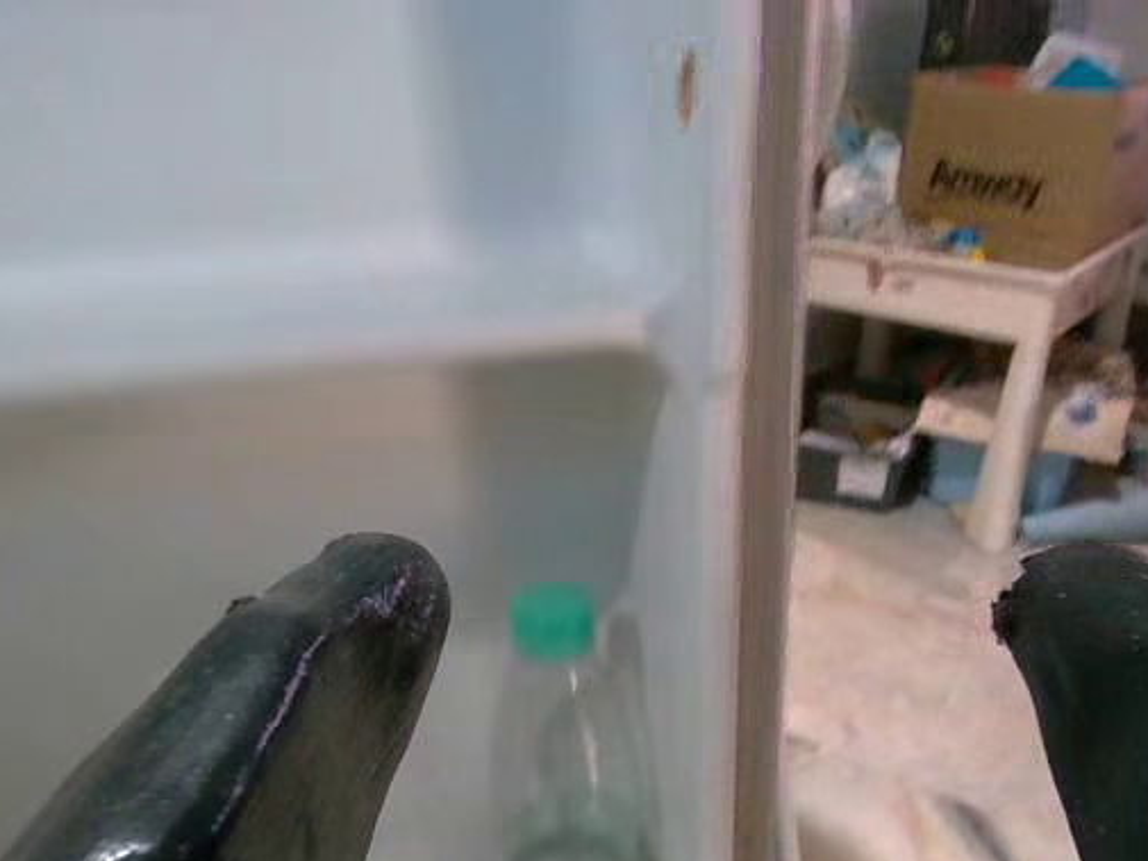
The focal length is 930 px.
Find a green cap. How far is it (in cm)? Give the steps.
Position in the image: (553, 619)
Edge pixels: (512, 622), (594, 622)
Size in the image = 594 - 512 = 82 px
Real size: about 3.1 cm
Depth = focal length * real size / size in the image = 930 * 3.1 / 82 = 35.2 cm
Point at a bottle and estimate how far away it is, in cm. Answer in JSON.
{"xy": [574, 796], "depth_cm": 36.9}
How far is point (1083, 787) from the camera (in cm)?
8.6
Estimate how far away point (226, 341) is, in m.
0.235
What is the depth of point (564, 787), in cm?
36.9
